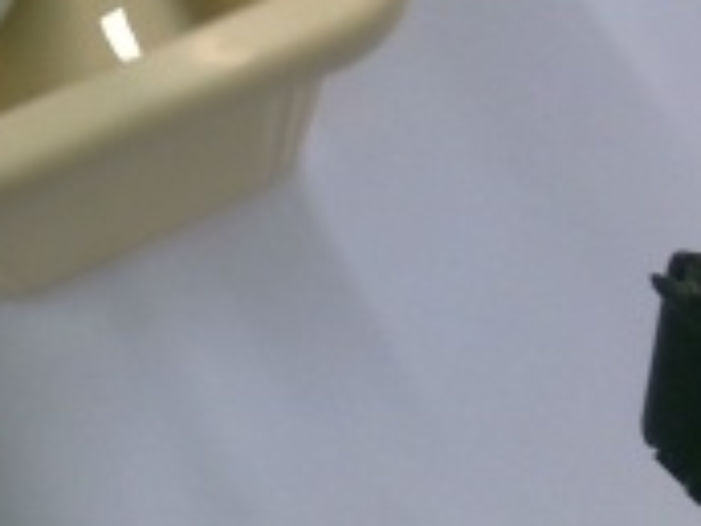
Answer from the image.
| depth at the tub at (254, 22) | 7.7 inches |
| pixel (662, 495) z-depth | 13.0 inches |
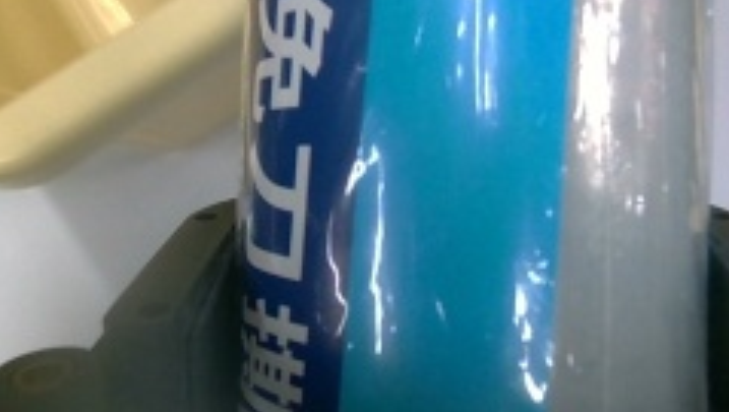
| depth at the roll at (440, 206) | 2.6 inches |
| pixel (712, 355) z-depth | 3.1 inches |
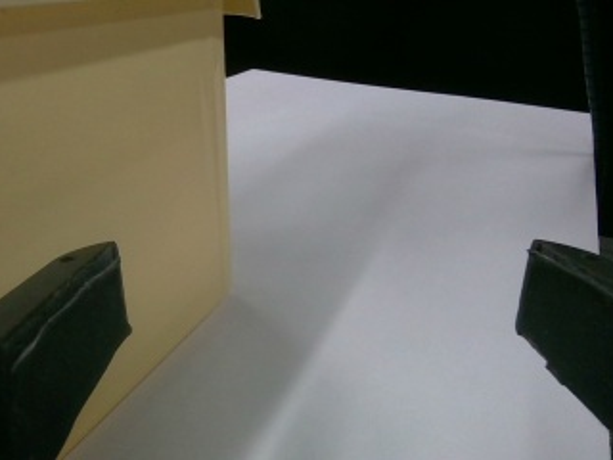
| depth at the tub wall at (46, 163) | 4.4 inches |
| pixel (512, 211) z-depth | 12.8 inches |
